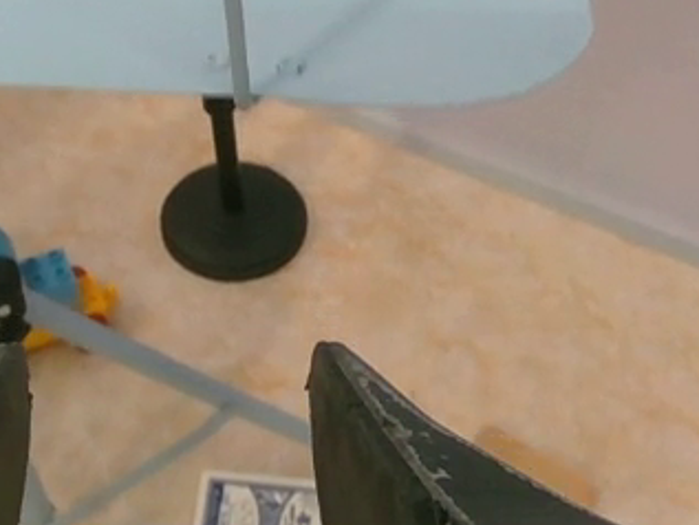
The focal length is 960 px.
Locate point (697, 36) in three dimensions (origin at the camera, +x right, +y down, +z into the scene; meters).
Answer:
(0.224, -0.149, 0.662)

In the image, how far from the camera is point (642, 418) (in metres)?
0.66

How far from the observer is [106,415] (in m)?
0.63

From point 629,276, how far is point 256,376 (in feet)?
0.93

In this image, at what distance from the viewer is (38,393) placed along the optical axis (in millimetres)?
634

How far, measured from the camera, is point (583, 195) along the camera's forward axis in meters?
0.78

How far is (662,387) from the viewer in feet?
2.23

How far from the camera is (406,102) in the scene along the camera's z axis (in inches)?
6.69

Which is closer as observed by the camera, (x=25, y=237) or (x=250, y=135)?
(x=25, y=237)

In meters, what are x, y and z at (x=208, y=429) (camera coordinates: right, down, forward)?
(-0.095, 0.110, 0.630)

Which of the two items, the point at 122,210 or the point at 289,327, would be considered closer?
the point at 289,327

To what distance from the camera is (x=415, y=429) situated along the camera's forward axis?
0.11 meters

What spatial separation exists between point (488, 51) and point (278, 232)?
1.785 ft

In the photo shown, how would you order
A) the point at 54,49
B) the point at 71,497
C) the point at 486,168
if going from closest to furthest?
1. the point at 54,49
2. the point at 71,497
3. the point at 486,168

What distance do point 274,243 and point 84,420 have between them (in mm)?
190

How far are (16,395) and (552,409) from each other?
1.857 feet

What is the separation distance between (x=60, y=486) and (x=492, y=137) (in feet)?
1.43

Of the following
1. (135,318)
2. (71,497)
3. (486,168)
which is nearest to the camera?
(71,497)

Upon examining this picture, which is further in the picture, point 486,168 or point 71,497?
point 486,168

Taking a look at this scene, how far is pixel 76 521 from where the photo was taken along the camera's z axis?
58.1cm

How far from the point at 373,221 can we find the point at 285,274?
0.09 m

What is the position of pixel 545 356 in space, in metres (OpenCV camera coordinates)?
(0.131, 0.064, 0.687)

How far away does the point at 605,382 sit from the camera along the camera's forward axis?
678 mm
